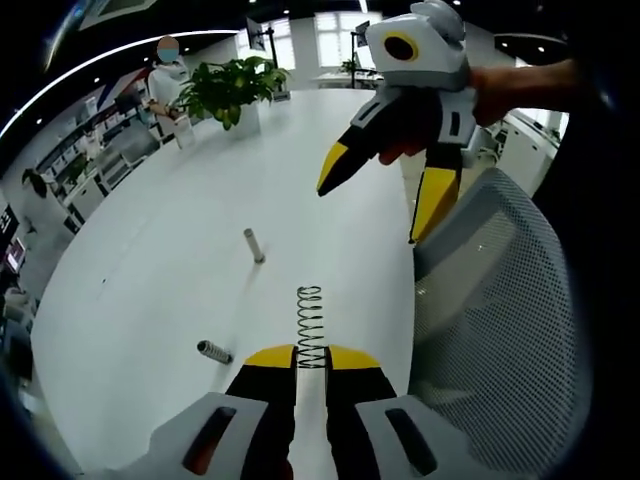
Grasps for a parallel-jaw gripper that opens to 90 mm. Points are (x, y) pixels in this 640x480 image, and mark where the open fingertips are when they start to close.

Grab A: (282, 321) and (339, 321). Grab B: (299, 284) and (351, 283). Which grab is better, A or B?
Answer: A

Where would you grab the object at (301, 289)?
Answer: [[305, 281], [312, 347]]

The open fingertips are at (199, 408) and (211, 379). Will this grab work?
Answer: No

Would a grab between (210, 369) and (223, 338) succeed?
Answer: Yes

